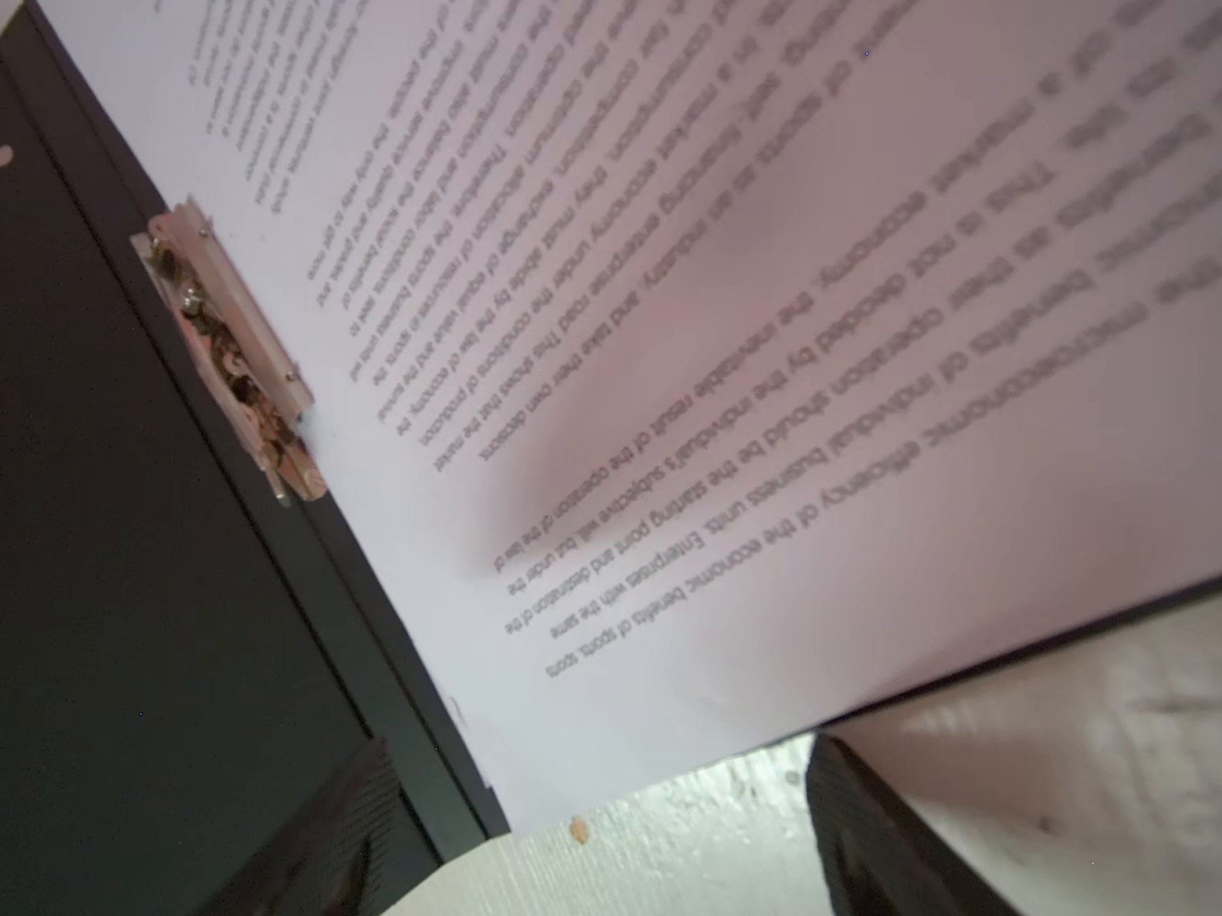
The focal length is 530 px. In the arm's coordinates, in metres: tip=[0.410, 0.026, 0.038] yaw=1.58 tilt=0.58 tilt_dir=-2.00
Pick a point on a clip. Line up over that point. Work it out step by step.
Clip: at (249, 374)
Going straight down, the gripper lands at: (648, 693)
Offset right in the image: about -0.130 m
Offset up in the image: about 0.060 m
Image right, in the arm's axes = (cos(yaw), sin(yaw)) = (cos(1.58), sin(1.58)) = (-0.009, 1.000)
Image up, in the arm's axes = (-sin(yaw), cos(yaw)) = (-1.000, -0.009)
Move = offset right * image right + offset up * image up = -0.130 * (-0.009, 1.000) + 0.060 * (-1.000, -0.009) = (-0.059, -0.131) m
Target = tip + move = (0.410, 0.026) + (-0.059, -0.131) = (0.351, -0.105) m
Length of the move = sqrt((-0.059)^2 + (-0.131)^2) = 0.144 m
Lined up before moving (within 0.02 m)? 0.144 >= 0.02, so no
